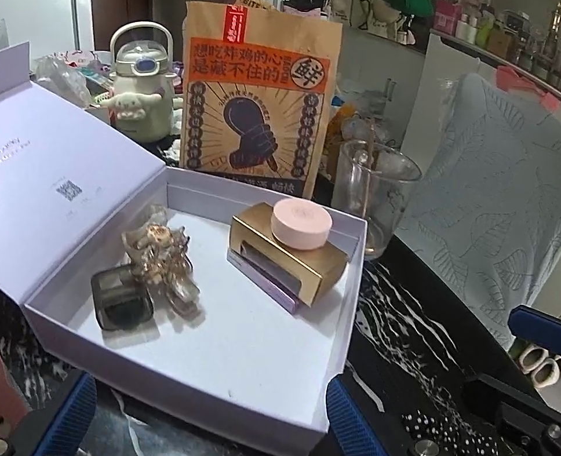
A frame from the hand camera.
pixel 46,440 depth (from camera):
60 mm.
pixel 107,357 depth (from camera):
194 mm.
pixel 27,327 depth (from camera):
241 mm.
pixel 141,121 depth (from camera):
488 mm.
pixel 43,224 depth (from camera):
241 mm.
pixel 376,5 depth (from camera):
2028 mm.
